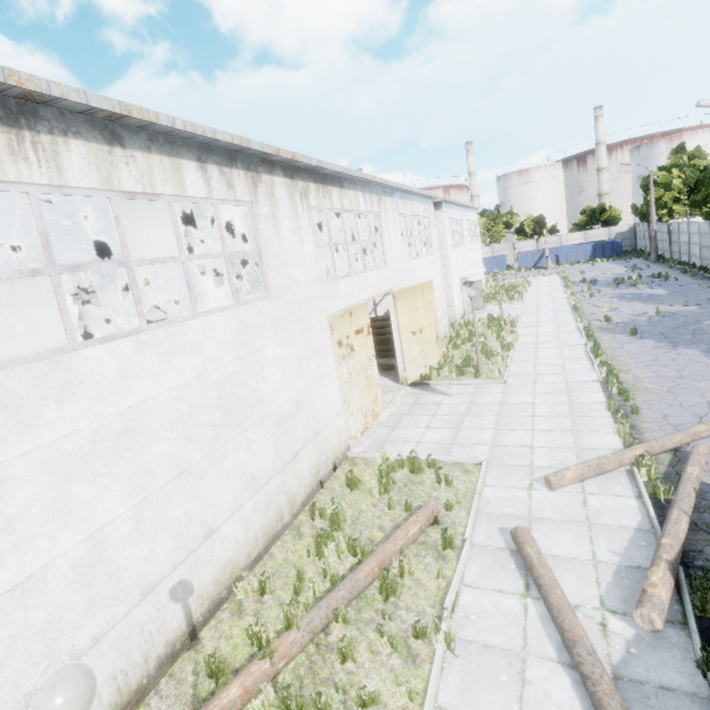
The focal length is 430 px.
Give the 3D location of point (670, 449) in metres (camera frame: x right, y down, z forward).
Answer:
(7.24, 2.14, 10.16)

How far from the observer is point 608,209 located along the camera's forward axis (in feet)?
195

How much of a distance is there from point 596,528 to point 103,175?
9979mm

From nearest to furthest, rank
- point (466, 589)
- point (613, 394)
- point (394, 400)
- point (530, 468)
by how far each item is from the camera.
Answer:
point (466, 589), point (530, 468), point (613, 394), point (394, 400)

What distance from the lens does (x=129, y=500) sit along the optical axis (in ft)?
19.7

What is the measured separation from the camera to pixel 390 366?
19654 millimetres

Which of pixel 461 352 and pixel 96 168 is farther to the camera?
pixel 461 352

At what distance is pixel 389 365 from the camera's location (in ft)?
64.6

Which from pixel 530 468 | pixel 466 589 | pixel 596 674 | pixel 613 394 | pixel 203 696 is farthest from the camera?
pixel 613 394

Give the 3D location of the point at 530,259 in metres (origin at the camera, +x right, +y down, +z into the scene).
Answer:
(23.09, -12.76, 56.05)

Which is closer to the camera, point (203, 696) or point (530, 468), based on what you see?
point (203, 696)

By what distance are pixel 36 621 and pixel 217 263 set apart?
28.2 m

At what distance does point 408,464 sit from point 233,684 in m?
6.12

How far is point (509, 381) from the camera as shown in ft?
53.2

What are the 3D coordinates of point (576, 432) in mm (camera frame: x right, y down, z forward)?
(5862, 2015, 11645)

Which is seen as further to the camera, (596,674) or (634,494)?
(634,494)

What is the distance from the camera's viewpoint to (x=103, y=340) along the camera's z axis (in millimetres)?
5765

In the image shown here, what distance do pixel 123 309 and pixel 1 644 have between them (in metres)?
22.1

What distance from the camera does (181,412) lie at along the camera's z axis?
272 inches

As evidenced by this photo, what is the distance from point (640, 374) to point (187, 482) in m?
14.8

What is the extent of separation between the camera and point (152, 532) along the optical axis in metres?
6.34

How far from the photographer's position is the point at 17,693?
4739mm

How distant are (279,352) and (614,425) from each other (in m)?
8.64
